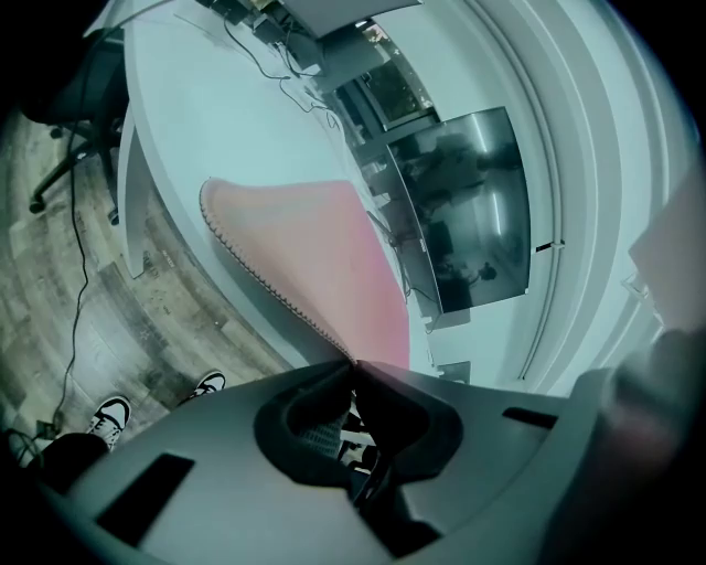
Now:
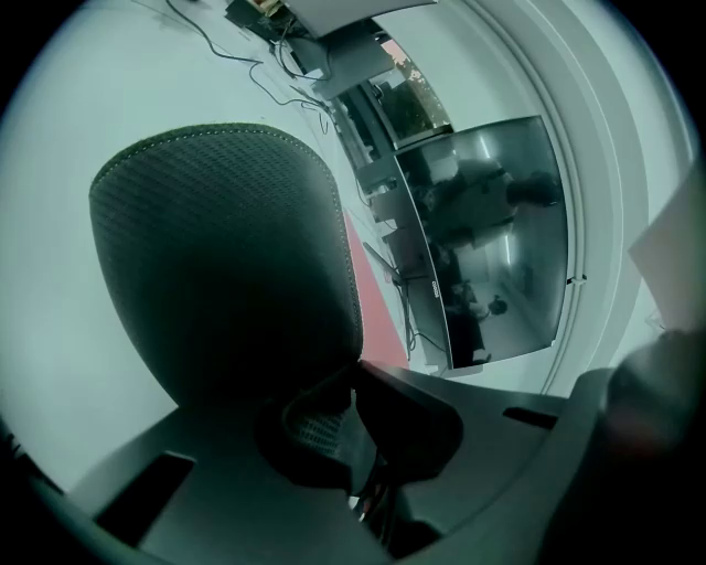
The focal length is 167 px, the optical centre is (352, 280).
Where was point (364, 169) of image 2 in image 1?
[358, 148]
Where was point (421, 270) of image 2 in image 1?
[412, 233]
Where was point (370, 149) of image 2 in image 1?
[360, 128]
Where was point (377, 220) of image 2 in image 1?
[374, 193]
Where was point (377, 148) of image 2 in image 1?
[368, 128]
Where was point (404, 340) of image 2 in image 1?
[402, 290]
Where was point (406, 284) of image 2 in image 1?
[400, 245]
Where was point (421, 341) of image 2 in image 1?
[416, 295]
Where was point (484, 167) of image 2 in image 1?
[456, 151]
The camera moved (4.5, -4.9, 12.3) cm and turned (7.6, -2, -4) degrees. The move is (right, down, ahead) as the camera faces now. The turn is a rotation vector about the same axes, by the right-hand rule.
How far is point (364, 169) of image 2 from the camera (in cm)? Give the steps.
Match in image 1: (358, 148)
Lens distortion: too large to triangulate
Depth: about 71.3 cm
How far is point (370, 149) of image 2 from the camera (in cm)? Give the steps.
Match in image 1: (360, 128)
Lens distortion: too large to triangulate
Depth: about 76.4 cm
